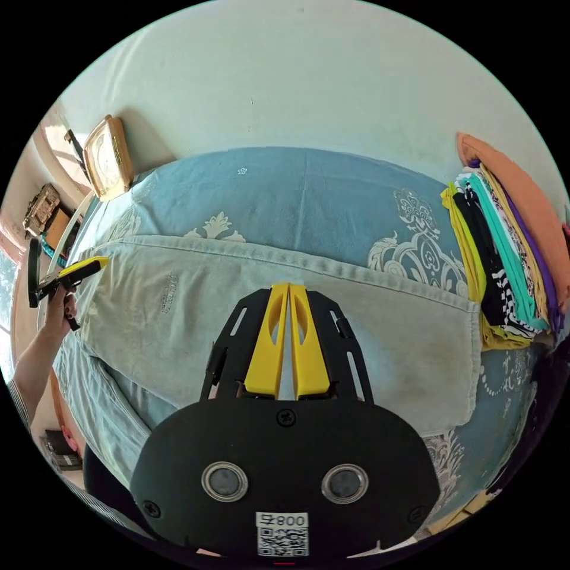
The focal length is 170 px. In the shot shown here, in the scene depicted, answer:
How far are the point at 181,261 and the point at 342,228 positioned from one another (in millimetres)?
331

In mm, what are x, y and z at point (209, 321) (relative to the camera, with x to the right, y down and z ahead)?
(-127, 54, 265)

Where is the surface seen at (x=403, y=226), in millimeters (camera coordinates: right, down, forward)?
(256, -136, 293)

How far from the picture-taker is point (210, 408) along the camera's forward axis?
0.046 m

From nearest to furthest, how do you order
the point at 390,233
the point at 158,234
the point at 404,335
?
the point at 404,335
the point at 390,233
the point at 158,234

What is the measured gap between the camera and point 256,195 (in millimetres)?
347

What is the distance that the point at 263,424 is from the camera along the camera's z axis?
4.3cm

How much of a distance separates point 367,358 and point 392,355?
4.4 cm

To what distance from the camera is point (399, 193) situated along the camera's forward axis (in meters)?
0.328

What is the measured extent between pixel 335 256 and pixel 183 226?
35.1 centimetres

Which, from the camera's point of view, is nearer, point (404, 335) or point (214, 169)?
point (404, 335)

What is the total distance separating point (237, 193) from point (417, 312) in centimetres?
45.4

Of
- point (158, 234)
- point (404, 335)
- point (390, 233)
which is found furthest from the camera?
point (158, 234)

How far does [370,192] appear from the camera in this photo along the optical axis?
0.329 meters

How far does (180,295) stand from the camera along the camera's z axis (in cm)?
28.6

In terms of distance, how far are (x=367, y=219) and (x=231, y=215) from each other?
289mm

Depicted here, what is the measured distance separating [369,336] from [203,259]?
0.326 metres

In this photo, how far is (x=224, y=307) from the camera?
27.0cm

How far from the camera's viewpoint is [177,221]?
355 mm

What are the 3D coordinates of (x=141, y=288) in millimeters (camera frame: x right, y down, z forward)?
(-332, -2, 302)

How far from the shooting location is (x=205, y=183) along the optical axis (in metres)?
0.393

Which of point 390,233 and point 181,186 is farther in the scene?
point 181,186

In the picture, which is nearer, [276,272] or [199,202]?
[276,272]
